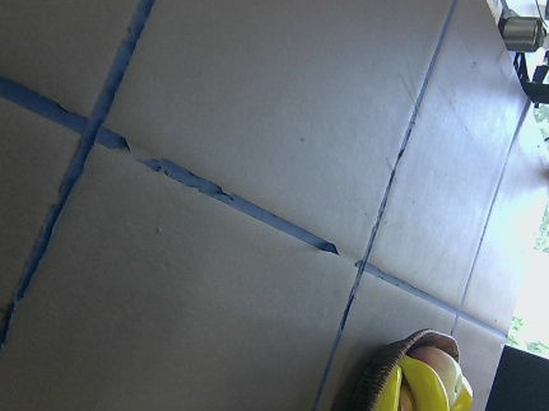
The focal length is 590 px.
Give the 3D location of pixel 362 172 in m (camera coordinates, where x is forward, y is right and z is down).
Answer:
(0.612, 0.091, -0.034)

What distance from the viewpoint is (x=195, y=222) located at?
16.85 inches

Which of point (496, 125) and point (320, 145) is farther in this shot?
point (496, 125)

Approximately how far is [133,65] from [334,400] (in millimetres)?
466

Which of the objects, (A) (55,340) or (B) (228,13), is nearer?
(A) (55,340)

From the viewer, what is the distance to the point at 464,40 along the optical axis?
0.752m

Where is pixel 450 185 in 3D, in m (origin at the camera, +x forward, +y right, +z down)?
(0.825, 0.246, -0.029)

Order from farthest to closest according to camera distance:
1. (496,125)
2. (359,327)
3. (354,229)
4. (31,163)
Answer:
(496,125)
(359,327)
(354,229)
(31,163)

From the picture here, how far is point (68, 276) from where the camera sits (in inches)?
13.81

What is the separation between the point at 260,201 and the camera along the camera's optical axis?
1.587 feet

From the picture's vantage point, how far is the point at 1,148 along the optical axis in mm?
302

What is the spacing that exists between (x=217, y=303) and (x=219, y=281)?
1.8cm

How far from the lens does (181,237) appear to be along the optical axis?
1.376 feet

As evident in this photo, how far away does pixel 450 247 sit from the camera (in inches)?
34.60

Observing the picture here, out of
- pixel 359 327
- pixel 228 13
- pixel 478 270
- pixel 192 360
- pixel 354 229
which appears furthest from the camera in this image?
pixel 478 270

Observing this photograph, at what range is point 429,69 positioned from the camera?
69.0cm

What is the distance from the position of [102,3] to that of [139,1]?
0.085 feet

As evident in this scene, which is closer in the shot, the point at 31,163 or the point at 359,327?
the point at 31,163

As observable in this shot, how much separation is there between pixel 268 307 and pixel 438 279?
0.422 m

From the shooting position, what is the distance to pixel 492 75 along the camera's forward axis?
871mm

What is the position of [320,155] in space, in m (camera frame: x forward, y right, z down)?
(0.541, 0.042, -0.046)

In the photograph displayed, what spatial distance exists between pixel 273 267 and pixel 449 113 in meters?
0.378

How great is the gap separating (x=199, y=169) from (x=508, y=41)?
0.745 m
